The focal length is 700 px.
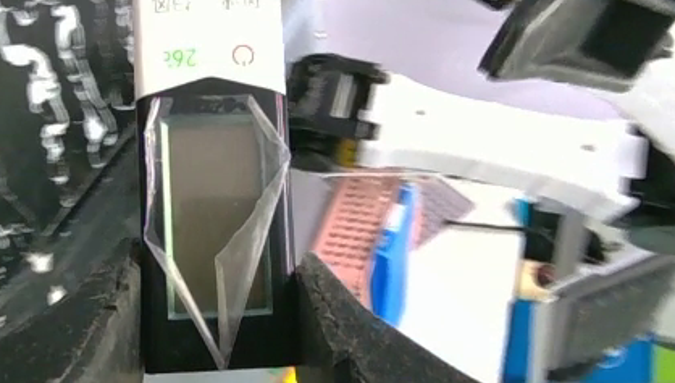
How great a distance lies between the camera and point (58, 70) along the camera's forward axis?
41.0 cm

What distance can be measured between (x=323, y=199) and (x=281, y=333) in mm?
825

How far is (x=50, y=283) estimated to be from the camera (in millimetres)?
432

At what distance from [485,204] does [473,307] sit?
52.4 centimetres

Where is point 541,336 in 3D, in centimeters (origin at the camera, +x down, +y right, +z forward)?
(18.0, 24.9, 92.3)

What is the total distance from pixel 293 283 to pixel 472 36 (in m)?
0.729

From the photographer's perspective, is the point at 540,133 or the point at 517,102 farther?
the point at 517,102

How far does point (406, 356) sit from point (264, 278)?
4.7 centimetres

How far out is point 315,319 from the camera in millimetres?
109

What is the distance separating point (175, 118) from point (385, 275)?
2.592 feet

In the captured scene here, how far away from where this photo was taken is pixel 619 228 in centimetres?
53.5

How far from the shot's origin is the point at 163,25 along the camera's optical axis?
12.9 centimetres

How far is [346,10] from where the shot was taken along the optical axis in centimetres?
84.1

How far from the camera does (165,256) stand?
0.414 feet

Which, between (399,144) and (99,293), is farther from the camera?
(399,144)

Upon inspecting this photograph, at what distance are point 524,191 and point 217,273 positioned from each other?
45.0cm

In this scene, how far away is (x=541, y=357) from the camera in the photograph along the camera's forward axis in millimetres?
1008

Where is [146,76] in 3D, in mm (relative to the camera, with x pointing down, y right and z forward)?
(-22, -36, 127)

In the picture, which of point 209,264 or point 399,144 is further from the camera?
point 399,144

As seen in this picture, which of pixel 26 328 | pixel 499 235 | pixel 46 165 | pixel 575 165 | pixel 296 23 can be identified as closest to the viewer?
pixel 26 328

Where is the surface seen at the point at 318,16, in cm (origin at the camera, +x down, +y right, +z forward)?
(-20.9, -2.5, 83.8)

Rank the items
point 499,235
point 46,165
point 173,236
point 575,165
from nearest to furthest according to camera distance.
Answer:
1. point 173,236
2. point 46,165
3. point 575,165
4. point 499,235

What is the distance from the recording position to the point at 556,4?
0.152 m
